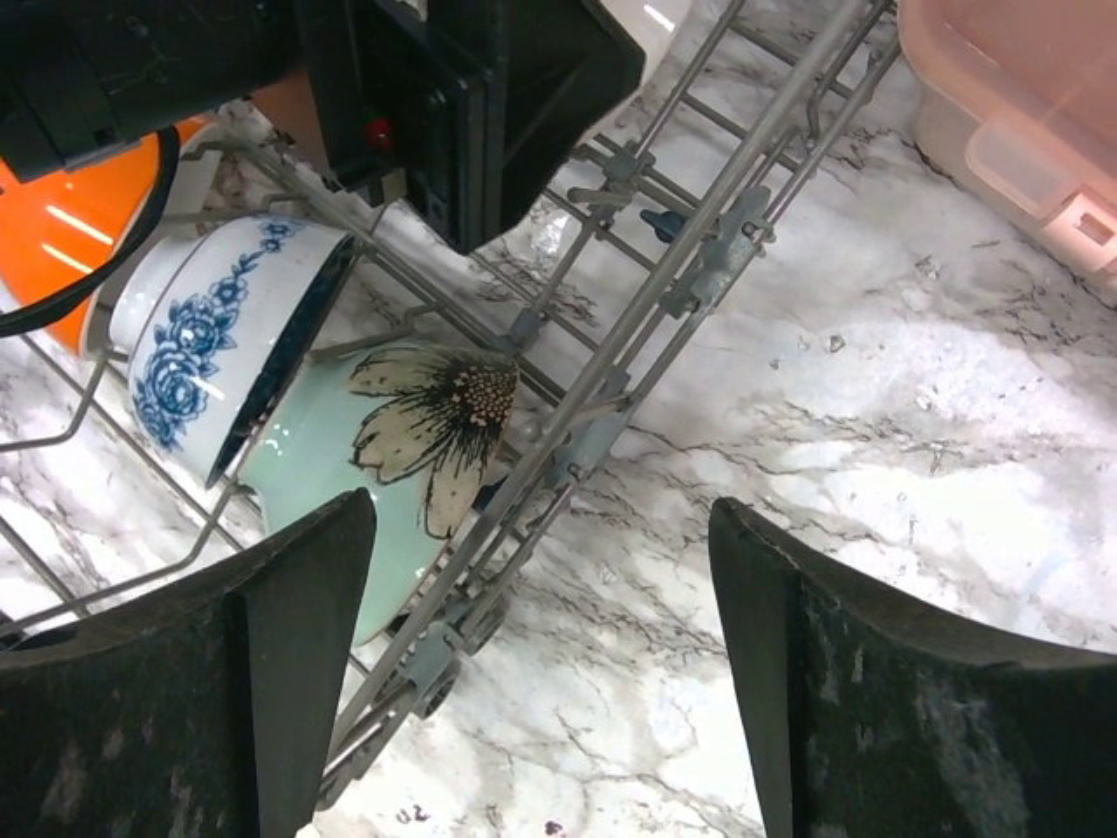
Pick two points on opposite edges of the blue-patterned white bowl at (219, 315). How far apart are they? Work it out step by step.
Real size: about 9.1 cm
Edge pixels: (141, 425), (288, 218)
Apparent size = sqrt((288 - 141)^2 + (425 - 218)^2) = 254 px
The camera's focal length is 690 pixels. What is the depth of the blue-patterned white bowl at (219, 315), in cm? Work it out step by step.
Distance = focal length * real size / apparent size = 690 * 9.1 / 254 = 24.7 cm
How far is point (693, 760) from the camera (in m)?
0.321
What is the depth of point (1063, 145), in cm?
15.4
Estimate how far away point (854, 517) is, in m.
0.287
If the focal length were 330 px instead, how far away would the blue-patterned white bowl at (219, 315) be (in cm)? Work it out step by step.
Distance = focal length * real size / apparent size = 330 * 9.1 / 254 = 11.8 cm
